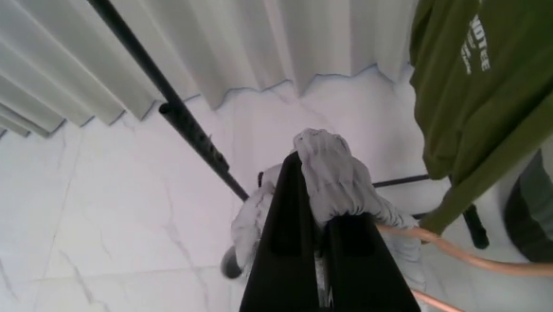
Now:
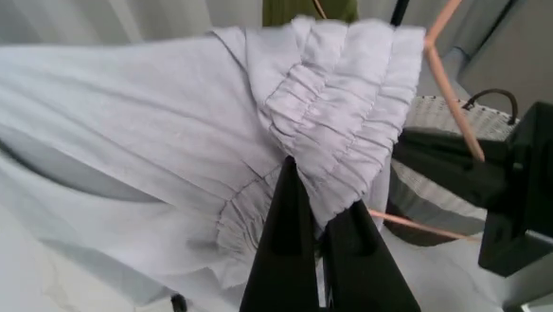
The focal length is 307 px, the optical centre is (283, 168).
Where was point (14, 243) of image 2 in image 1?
[143, 179]
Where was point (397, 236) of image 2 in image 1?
[526, 258]
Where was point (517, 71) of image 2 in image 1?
out of view
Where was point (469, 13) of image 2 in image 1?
out of view
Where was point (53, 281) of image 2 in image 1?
[168, 218]
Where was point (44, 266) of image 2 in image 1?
[163, 204]
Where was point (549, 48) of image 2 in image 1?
out of view
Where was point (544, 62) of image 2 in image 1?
out of view
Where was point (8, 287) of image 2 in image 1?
[137, 215]
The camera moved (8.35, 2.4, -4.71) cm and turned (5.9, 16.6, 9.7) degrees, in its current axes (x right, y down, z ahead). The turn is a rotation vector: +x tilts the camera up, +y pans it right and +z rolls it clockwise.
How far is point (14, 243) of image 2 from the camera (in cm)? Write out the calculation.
Match in image 1: (143, 179)
Lens distortion: too large to triangulate
Depth by eye ~ 118.6 cm
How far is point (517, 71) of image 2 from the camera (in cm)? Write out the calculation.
Match in image 1: out of view, so can't triangulate
Depth by eye ~ 137.4 cm
